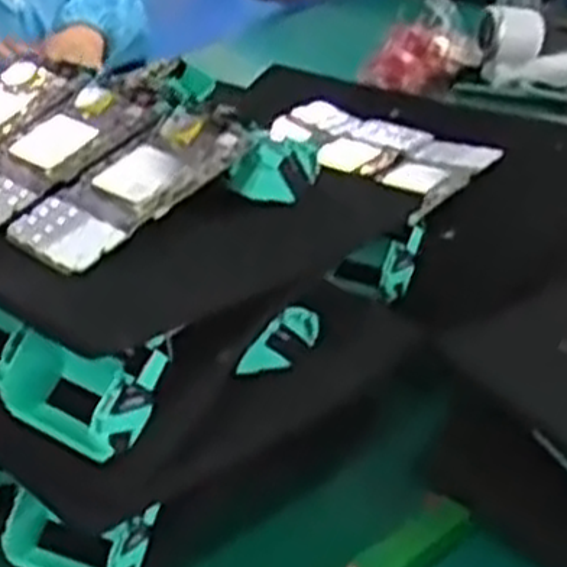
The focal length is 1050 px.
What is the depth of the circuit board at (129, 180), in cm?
55.5
